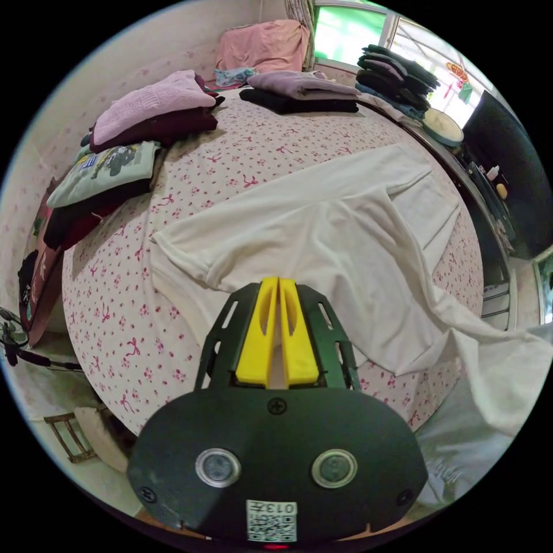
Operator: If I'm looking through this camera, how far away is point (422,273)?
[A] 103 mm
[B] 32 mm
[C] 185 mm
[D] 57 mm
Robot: [C]
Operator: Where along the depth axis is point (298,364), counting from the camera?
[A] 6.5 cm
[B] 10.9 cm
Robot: [A]
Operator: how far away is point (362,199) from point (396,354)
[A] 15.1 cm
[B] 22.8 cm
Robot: [B]
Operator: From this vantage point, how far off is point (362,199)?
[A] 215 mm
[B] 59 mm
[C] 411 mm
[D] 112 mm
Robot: [A]
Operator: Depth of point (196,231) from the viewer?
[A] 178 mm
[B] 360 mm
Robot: [A]
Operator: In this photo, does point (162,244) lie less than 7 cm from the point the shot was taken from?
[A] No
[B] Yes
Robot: [A]
